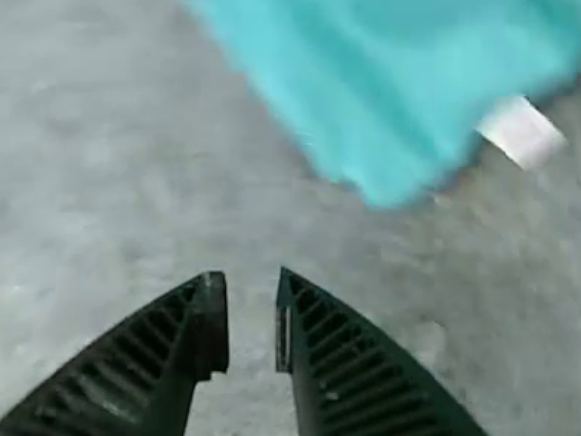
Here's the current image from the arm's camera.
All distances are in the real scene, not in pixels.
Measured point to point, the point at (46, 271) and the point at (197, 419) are 6.4 centimetres apart.
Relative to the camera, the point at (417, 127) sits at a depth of 19.2 centimetres.
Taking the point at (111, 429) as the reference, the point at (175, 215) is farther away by 10.3 centimetres.
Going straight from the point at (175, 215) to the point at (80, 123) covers 3.7 centimetres.
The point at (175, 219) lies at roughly 19.3 centimetres from the camera.
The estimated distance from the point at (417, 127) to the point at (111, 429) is 13.1 centimetres.
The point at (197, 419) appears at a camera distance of 20.7 centimetres.
